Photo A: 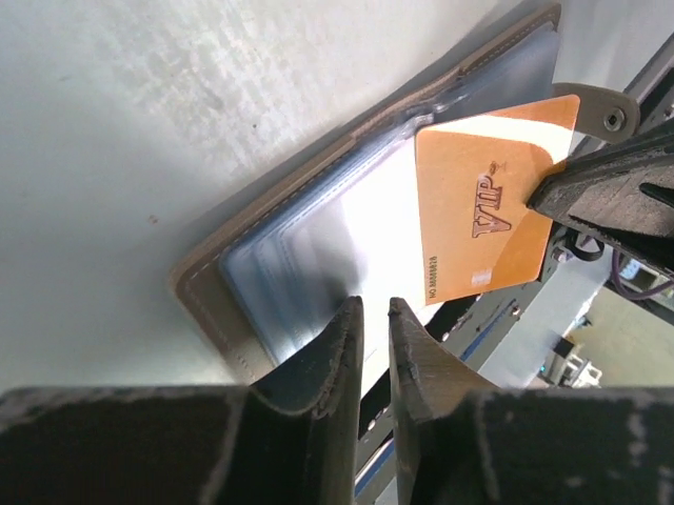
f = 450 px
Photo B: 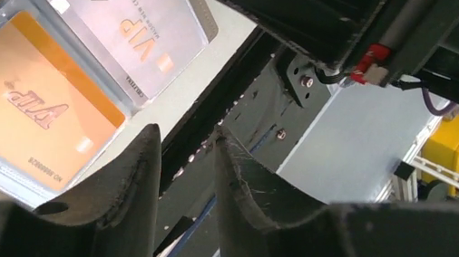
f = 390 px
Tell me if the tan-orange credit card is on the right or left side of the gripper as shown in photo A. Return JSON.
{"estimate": "right"}
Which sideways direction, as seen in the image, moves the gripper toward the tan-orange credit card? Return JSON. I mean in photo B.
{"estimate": "left"}
